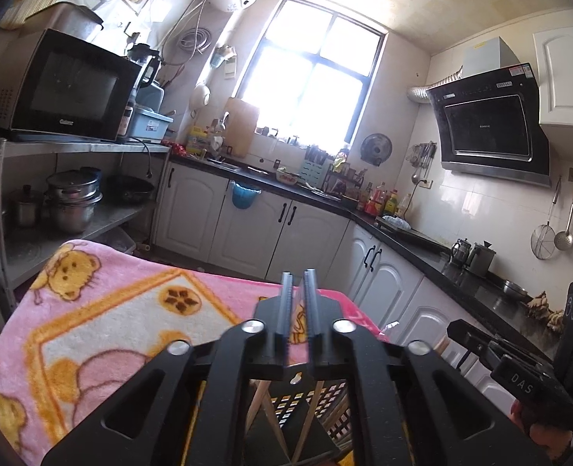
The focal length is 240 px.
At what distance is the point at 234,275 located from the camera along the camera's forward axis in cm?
161.1

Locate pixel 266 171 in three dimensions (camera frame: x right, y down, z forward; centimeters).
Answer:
(-16.8, -50.8, 194.2)

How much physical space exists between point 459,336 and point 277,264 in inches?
58.74

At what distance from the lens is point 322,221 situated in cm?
155.3

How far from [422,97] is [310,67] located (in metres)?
1.08

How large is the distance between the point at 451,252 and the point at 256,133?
171.0 cm

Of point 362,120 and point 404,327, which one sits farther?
point 362,120

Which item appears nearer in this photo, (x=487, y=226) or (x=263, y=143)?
(x=487, y=226)

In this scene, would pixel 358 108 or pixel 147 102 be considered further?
pixel 358 108

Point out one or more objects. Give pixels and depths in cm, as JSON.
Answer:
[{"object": "dark lattice utensil holder", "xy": [335, 408], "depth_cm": 21.7}, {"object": "pink bear blanket", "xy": [121, 319], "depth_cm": 31.8}]

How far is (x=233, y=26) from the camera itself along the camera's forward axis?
1431 mm

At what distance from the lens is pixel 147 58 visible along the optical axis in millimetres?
687

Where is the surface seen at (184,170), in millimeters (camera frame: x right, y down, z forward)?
(-646, -389, 1374)

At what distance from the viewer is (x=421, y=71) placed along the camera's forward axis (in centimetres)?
179.5

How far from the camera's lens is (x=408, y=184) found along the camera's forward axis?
73.31 inches

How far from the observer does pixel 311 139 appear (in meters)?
2.00

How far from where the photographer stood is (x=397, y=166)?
2.02 meters

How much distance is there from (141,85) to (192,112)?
925 mm
